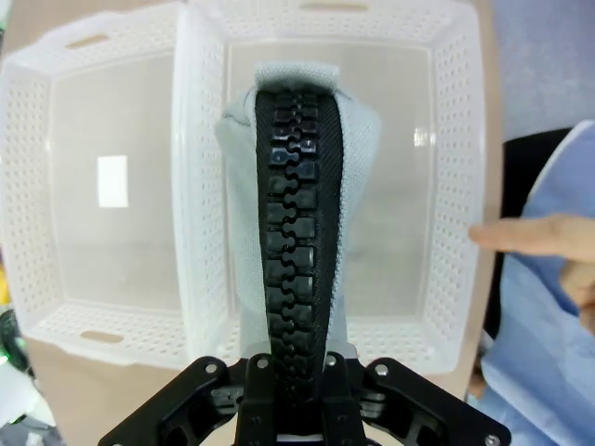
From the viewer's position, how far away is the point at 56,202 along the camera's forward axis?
0.31m

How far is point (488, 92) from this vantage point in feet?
0.87

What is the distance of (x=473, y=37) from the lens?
19.6 cm

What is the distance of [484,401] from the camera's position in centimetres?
36.3

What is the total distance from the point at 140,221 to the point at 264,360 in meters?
0.25

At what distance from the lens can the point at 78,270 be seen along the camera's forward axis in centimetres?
32.1

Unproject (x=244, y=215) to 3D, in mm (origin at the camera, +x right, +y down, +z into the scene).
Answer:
(-21, -6, 130)

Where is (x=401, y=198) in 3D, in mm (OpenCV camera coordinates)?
(91, -27, 289)

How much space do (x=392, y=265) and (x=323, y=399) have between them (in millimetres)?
222

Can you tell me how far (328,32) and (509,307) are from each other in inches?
13.59

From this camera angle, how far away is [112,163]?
29.6 centimetres

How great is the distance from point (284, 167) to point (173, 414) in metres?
0.08

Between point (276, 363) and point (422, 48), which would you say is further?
point (422, 48)

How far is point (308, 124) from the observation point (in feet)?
0.31

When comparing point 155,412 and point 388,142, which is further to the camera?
point 388,142

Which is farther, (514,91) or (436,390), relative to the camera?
(514,91)

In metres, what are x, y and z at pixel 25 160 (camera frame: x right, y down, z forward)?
(-0.284, -0.072, 0.265)

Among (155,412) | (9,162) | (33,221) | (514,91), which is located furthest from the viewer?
(514,91)

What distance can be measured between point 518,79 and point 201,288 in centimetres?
143.6

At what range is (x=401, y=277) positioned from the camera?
0.983 ft

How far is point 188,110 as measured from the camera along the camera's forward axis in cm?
21.7

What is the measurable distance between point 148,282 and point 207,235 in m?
0.11

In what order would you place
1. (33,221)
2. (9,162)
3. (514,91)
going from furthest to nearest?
1. (514,91)
2. (33,221)
3. (9,162)
